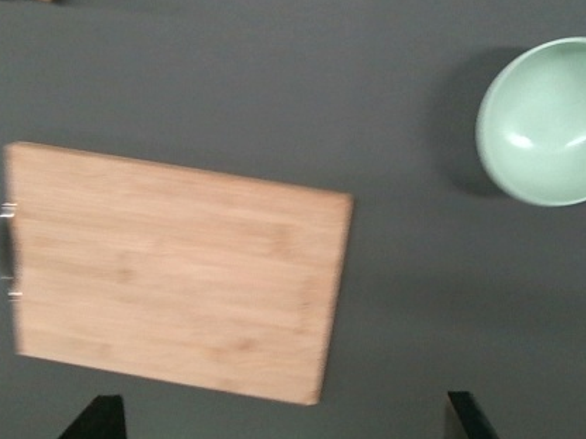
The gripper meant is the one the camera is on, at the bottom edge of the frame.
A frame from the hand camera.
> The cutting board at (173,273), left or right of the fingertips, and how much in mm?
Left by 139 mm
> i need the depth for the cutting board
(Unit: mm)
550 mm
